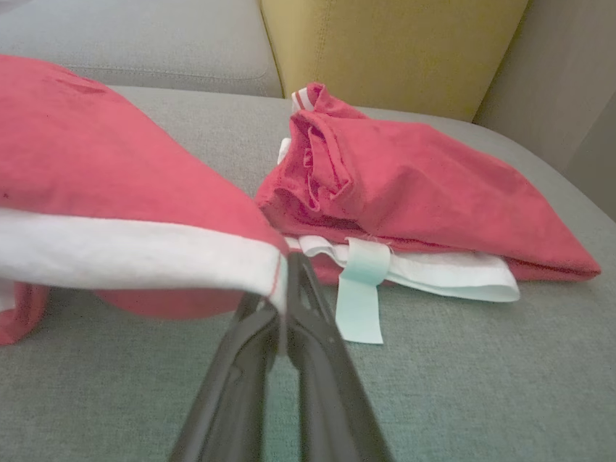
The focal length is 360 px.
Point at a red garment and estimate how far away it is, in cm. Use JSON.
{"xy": [377, 180], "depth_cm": 20.2}
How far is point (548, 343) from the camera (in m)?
0.194
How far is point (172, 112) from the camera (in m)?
0.330
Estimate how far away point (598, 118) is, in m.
0.410
